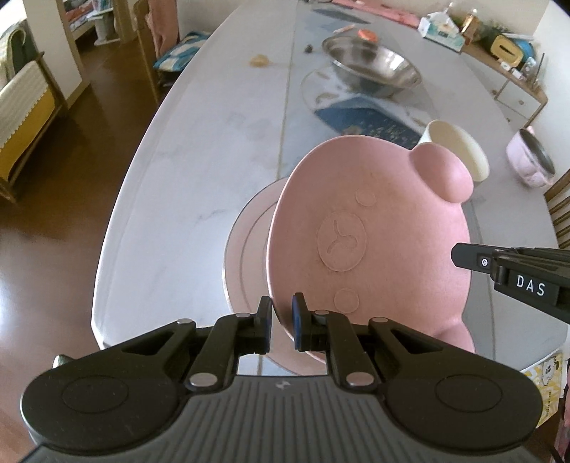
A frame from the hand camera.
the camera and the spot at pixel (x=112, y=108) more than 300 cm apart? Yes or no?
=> No.
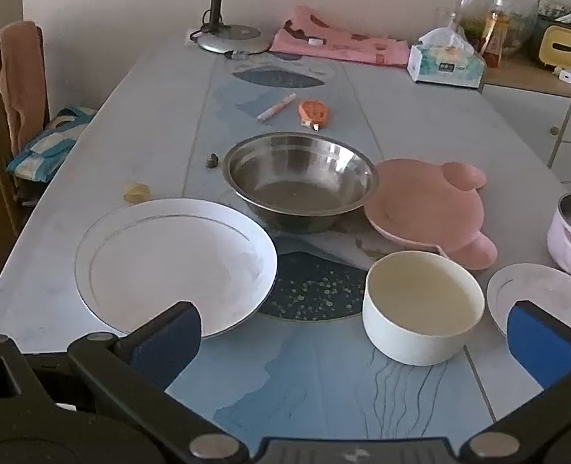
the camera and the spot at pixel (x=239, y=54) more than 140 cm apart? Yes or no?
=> No.
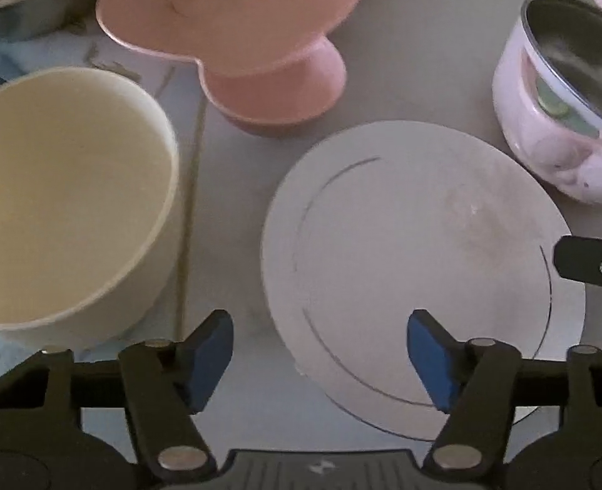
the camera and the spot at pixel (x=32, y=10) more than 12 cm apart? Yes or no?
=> Yes.
